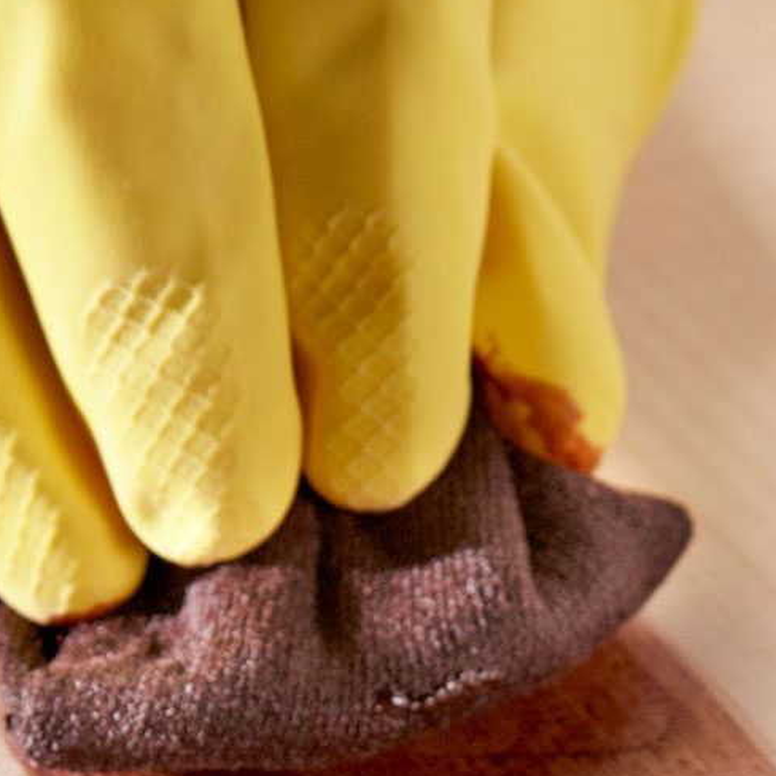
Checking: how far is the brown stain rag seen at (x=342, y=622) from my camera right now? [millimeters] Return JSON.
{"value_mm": 455}
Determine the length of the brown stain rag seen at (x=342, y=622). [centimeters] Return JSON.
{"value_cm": 9.0}
